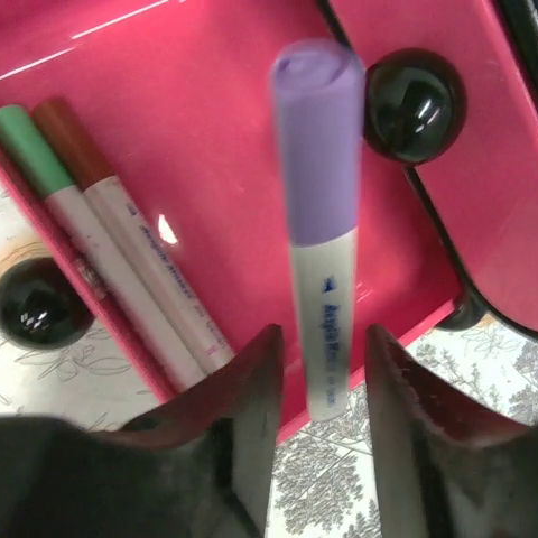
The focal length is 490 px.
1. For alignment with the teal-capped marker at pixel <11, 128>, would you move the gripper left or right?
left
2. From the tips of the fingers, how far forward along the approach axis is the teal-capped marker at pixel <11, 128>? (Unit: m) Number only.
0.056
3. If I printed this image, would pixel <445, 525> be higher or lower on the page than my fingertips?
lower
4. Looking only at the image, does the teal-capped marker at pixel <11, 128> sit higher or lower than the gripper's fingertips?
higher
